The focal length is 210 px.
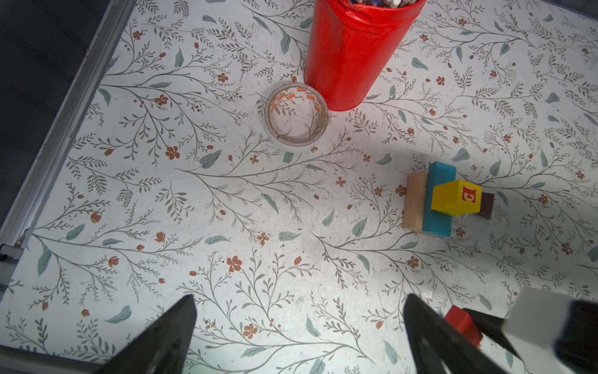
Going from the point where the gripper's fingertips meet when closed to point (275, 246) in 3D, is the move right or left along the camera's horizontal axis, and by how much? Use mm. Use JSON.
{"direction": "left", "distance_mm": 30}

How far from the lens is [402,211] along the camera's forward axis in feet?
1.016

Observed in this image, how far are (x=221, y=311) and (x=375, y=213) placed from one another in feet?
0.780

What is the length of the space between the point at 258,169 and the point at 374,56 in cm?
19.0

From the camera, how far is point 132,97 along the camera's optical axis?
295 mm

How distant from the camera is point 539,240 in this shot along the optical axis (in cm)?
32.5

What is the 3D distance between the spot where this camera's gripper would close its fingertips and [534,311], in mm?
120

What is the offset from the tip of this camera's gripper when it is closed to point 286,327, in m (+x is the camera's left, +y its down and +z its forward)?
(0.015, 0.115, 0.171)

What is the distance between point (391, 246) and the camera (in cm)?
29.8

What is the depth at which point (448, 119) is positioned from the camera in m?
0.347

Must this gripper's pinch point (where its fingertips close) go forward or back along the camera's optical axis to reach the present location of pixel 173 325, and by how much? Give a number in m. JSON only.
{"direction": "back", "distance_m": 0.017}

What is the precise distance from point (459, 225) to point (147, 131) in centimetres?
46.9

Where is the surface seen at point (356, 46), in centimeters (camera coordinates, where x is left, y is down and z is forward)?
(-5.8, -13.4, 21.4)

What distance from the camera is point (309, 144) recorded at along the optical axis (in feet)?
0.940

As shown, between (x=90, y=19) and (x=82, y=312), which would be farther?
(x=90, y=19)

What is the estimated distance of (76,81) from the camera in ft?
1.091

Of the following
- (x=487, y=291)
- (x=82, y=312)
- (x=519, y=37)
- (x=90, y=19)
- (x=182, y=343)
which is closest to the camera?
(x=182, y=343)

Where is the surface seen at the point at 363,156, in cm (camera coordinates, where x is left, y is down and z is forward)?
(-9.9, -4.3, 31.9)

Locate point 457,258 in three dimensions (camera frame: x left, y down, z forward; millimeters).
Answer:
(-231, 98, 306)

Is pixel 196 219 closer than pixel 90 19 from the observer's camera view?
Yes

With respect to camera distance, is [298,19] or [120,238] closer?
[120,238]

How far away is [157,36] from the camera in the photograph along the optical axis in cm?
31.6

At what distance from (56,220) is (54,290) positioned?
0.251 ft

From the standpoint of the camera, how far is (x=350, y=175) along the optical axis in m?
0.311

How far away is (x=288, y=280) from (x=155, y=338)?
219 mm

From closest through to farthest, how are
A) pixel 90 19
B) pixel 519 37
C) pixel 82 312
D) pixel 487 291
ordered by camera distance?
pixel 82 312 < pixel 487 291 < pixel 90 19 < pixel 519 37

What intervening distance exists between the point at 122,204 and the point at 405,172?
15.54 inches
